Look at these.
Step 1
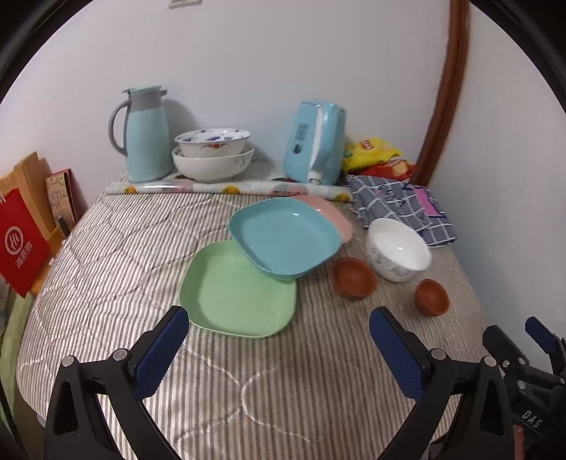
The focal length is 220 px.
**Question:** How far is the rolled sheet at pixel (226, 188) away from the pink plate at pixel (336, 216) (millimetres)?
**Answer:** 233 mm

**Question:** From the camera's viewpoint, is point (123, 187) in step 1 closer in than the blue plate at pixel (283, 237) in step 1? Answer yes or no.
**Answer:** No

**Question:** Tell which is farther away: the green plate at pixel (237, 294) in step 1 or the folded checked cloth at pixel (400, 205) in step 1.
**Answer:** The folded checked cloth

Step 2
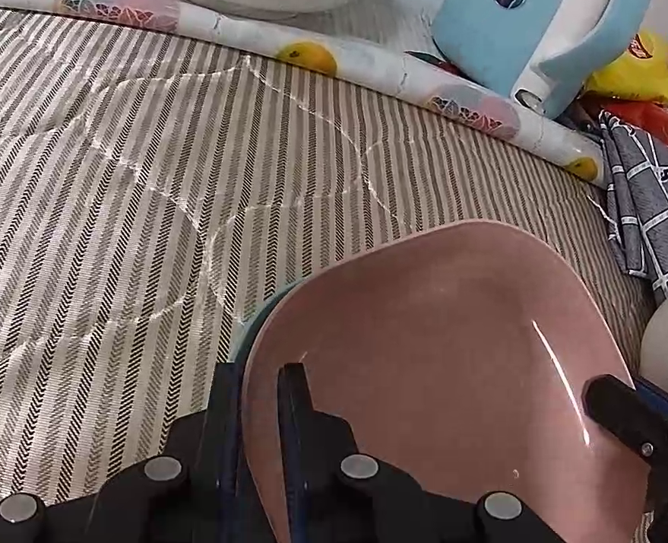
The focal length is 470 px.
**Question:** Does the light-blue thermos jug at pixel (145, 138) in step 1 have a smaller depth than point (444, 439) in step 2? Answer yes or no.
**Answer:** No

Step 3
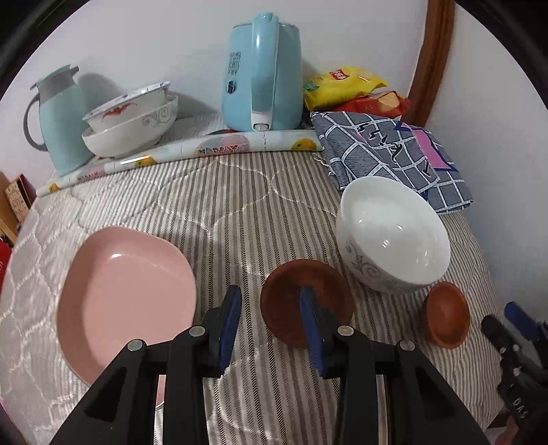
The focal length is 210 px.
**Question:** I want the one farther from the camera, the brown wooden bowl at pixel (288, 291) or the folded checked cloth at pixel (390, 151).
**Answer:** The folded checked cloth

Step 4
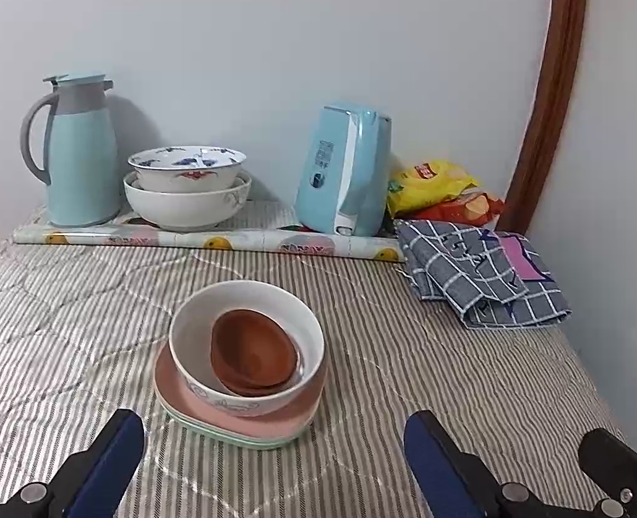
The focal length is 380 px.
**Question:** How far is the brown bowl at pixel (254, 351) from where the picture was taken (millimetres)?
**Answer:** 305 mm

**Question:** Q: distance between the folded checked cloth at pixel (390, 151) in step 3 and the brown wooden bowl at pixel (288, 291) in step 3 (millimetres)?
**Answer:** 267 mm

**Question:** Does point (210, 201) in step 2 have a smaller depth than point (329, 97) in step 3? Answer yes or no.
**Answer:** Yes

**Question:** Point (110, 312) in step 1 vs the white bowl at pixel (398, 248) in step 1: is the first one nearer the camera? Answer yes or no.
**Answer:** Yes

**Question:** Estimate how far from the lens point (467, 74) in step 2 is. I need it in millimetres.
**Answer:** 362 mm

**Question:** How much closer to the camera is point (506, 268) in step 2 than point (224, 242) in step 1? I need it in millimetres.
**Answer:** 153 mm

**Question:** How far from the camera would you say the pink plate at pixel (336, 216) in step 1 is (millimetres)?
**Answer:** 408 mm

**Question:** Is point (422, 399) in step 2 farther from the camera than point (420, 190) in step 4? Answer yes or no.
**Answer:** No

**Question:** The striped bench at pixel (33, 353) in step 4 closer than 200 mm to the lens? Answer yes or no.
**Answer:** No

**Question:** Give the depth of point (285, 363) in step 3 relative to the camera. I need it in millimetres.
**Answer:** 149 mm

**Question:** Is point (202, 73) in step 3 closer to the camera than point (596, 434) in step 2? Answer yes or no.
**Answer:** No

